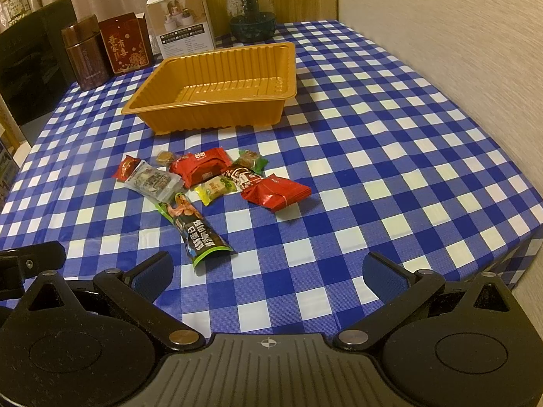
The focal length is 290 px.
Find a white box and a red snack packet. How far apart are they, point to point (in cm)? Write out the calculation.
White box: at (179, 22), depth ≈ 59.1 cm
Red snack packet: at (199, 167), depth ≈ 35.7 cm
Difference in the image plane ≈ 38.5 cm
Depth difference = 59.1 - 35.7 = 23.4 cm
Straight-line distance = sqrt(difference in the image plane^2 + depth difference^2) = sqrt(38.5^2 + 23.4^2) = 45.1 cm
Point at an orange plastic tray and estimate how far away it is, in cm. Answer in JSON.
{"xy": [242, 85], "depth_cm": 53.4}
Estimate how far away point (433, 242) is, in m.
0.27
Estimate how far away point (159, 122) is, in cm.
43.4
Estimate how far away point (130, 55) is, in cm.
64.2
